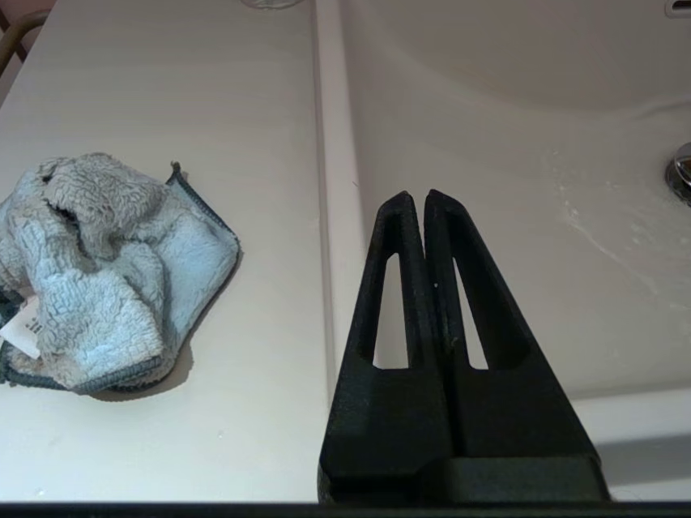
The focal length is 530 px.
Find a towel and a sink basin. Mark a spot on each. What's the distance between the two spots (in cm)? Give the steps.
Towel: pixel (107, 241), depth ≈ 26.1 cm
Sink basin: pixel (521, 74), depth ≈ 44.3 cm
Difference across the image ≈ 29.2 cm
Depth difference = 44.3 − 26.1 = 18.2 cm
Straight-line distance = √(difference across the image² + depth difference²) = √(29.2² + 18.2²) = 34.4 cm
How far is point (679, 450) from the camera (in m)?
0.188
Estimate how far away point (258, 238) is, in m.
0.306
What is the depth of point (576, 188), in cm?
38.5
